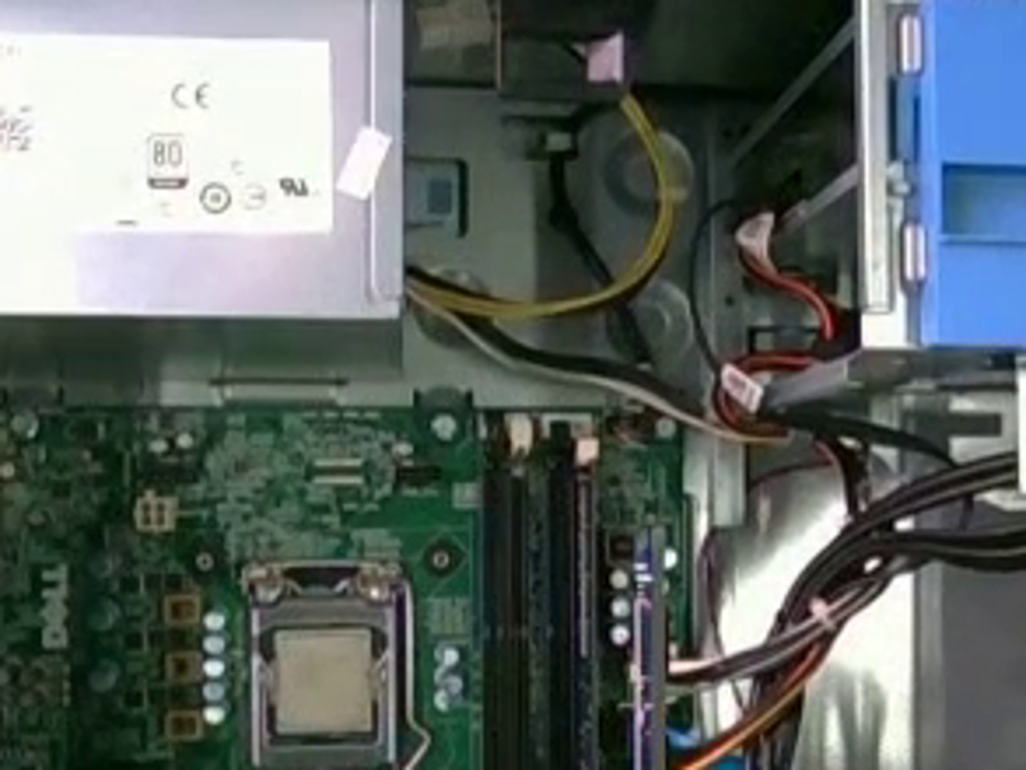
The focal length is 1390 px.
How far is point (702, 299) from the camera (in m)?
0.469
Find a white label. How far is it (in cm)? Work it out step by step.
Location: (103, 131)
Edges: (149, 227), (154, 35)
Apparent span = sqrt((154 - 149)**2 + (227 - 35)**2) = 192 px
Real span ~ 4.2 cm
Depth = focal length * real span / apparent span = 1390 * 4.2 / 192 = 30.4 cm
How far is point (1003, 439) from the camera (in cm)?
43.2
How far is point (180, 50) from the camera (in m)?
0.304
